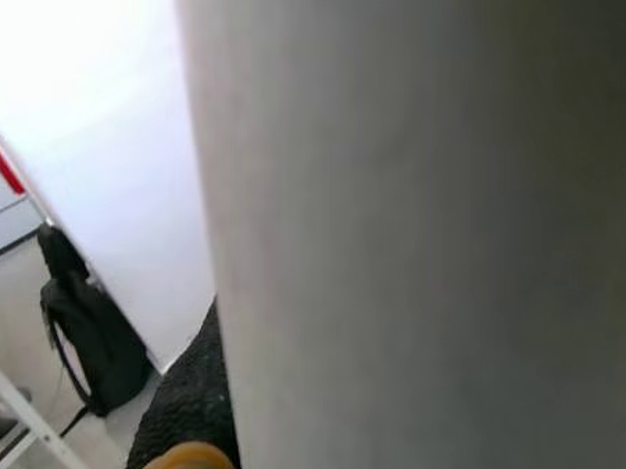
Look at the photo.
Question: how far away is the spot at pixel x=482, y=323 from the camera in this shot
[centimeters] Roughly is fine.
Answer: About 5 cm

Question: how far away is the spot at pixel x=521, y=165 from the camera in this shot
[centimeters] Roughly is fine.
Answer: About 4 cm

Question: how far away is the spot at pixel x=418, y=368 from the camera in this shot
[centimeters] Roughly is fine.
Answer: About 5 cm

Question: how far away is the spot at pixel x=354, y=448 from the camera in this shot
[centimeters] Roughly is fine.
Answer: About 6 cm

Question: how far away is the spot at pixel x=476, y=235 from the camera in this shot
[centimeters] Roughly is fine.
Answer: About 4 cm

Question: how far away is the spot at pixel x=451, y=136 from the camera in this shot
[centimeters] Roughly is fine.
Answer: About 4 cm

